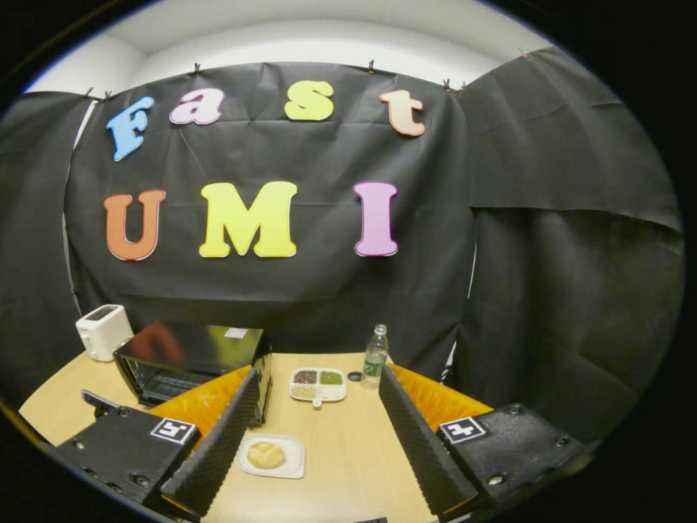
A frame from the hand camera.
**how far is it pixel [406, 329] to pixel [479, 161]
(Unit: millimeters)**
871 mm

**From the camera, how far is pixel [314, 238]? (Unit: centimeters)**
The depth is 84.7 cm.

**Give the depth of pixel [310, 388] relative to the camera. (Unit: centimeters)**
Maybe 60.3 cm.

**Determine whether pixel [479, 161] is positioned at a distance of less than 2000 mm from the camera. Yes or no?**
Yes.

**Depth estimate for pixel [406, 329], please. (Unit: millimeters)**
About 963 mm from the camera.

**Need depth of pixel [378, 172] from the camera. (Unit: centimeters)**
Roughly 88.4 cm from the viewpoint.

